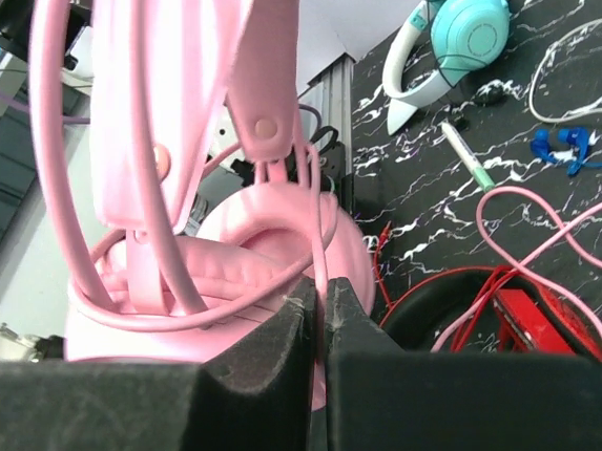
Input: Pixel (324, 169) vs pixel (593, 198): is the first one farther from the camera?
Output: yes
Input: Pixel (382, 259) vs pixel (580, 109): is the first one farther from the camera?
Output: yes
Input: Pixel (537, 0) vs pixel (554, 95): is the first one farther from the camera?
Output: yes
Input: Give me the range from the camera to pixel (5, 138).
Output: 2.360m
Input: Measure how far pixel (580, 109) and pixel (382, 259) are from each other.
Output: 0.242m
